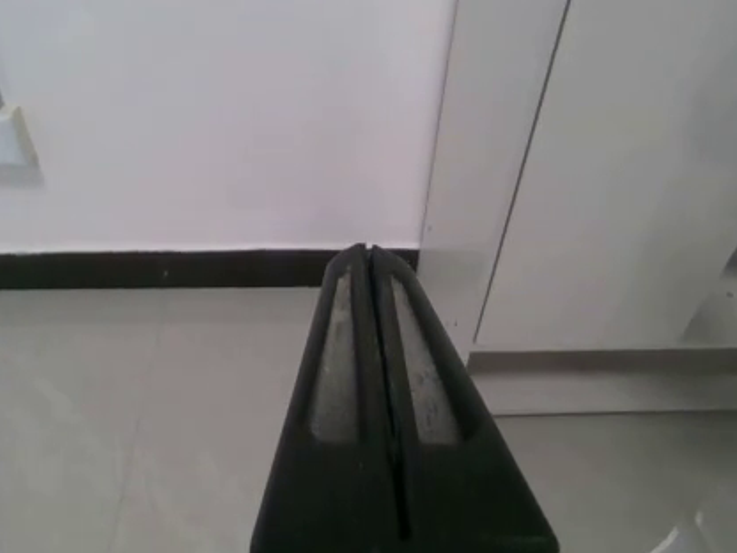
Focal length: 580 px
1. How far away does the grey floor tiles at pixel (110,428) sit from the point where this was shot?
51.9cm.
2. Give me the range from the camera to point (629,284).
47.2cm.
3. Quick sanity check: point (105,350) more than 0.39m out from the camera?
Yes.
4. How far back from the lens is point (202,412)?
54.1cm.
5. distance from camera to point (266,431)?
53.7cm.
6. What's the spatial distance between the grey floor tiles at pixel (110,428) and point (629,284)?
47.0cm.
